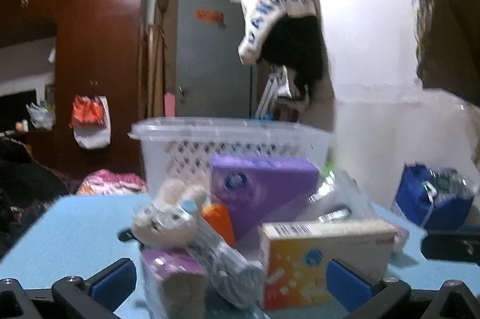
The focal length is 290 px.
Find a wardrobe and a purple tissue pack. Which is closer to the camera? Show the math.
Wardrobe: pixel (80, 64), depth ≈ 213.6 cm
Purple tissue pack: pixel (262, 186), depth ≈ 30.6 cm
Compare the depths: 30.6 < 213.6
Closer to the camera: purple tissue pack
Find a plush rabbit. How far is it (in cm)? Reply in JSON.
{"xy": [171, 217], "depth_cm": 20.7}
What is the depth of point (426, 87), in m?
0.560
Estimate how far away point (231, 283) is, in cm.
21.0
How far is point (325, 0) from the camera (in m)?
1.294
